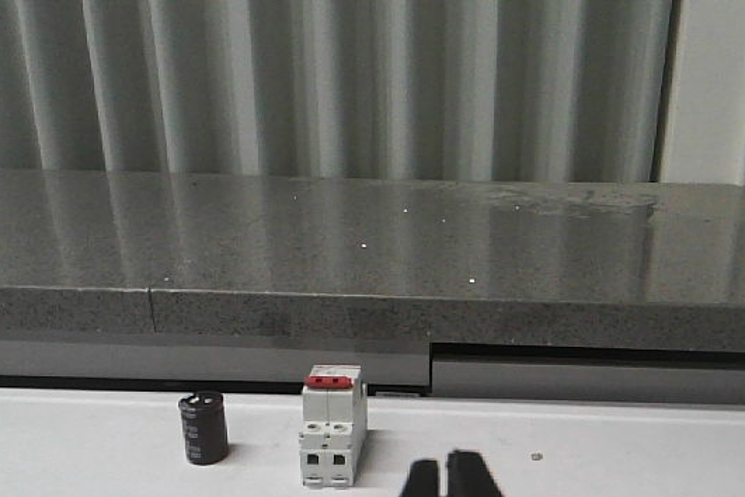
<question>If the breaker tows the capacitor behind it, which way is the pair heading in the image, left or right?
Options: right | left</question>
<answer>right</answer>
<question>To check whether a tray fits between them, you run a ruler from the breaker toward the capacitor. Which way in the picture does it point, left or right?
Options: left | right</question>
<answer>left</answer>
